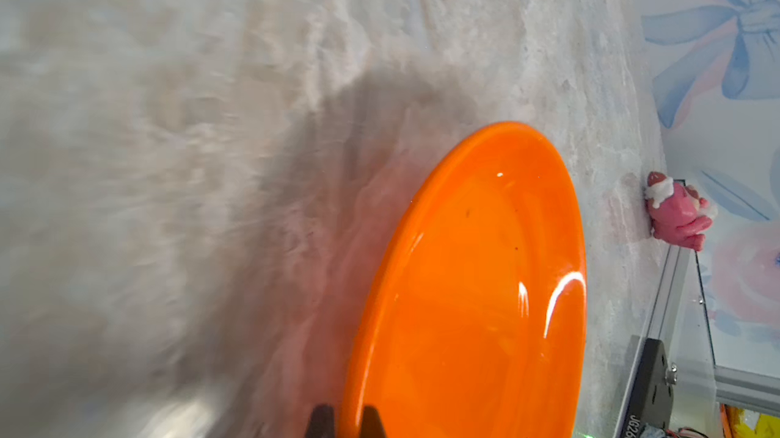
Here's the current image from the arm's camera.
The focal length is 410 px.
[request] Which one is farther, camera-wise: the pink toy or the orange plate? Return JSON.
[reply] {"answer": "pink toy"}
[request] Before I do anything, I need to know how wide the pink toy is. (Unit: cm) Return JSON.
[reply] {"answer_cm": 5.5}
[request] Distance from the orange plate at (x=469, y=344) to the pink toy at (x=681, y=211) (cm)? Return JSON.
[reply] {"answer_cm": 29.4}
